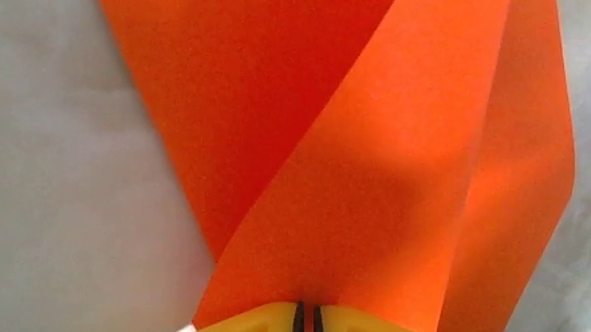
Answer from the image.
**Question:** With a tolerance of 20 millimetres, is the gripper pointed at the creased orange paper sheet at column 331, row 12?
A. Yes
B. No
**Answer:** B

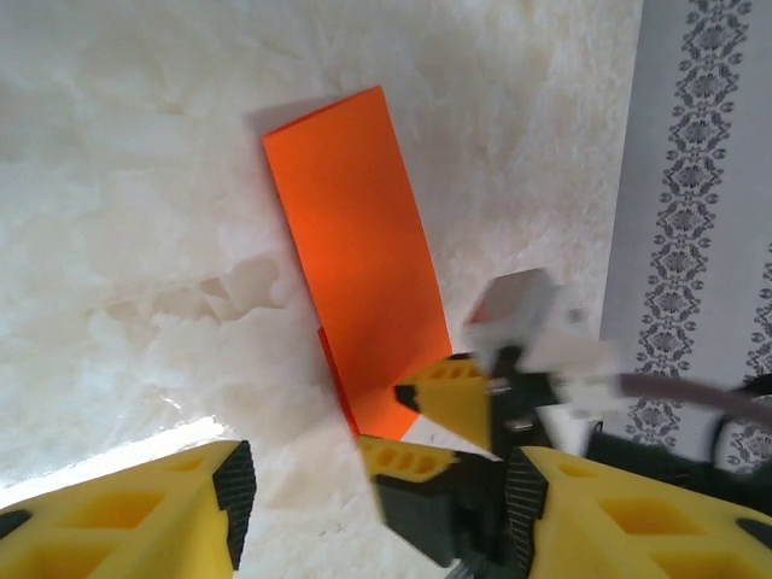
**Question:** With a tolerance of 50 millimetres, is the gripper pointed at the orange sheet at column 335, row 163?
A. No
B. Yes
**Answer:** B

